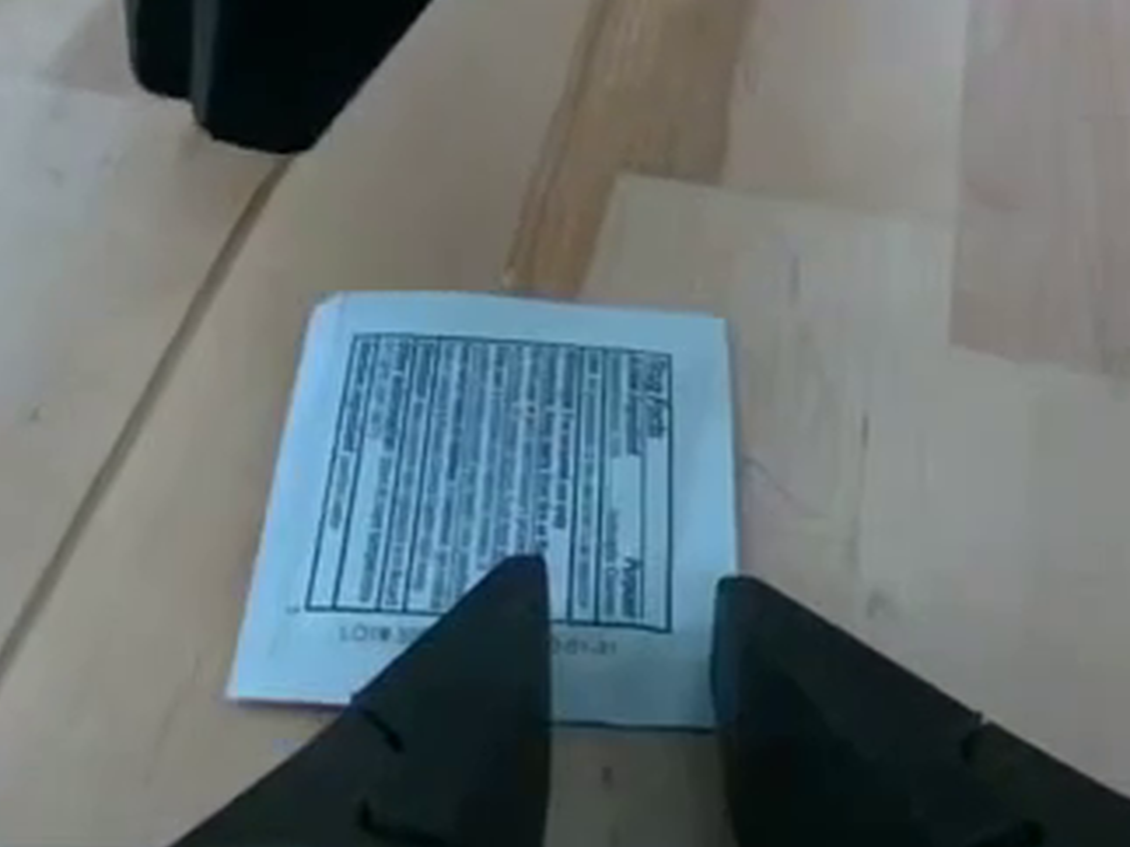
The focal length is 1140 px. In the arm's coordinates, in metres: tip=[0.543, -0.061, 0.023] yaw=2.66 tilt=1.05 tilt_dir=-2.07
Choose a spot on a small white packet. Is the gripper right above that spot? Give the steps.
Small white packet: pixel (502, 470)
Spot straight below the gripper: (629, 642)
Error right in the picture ≈ -0.013 m
Error up in the picture ≈ 0.020 m
Picture right, in the arm's axes = (cos(yaw), sin(yaw)) = (cos(2.66), sin(2.66)) = (-0.886, 0.463)
Picture up, in the arm's axes = (-sin(yaw), cos(yaw)) = (-0.463, -0.886)
Move = error right · picture right + error up · picture up = -0.013 · (-0.886, 0.463) + 0.020 · (-0.463, -0.886) = (0.002, -0.024) m
Goal = tip + move = (0.543, -0.061) + (0.002, -0.024) = (0.545, -0.085) m
Length of the move = √(0.002² + (-0.024)²) = 0.024 m
Lined up (within 0.02 m)? 0.024 ≥ 0.02, so no
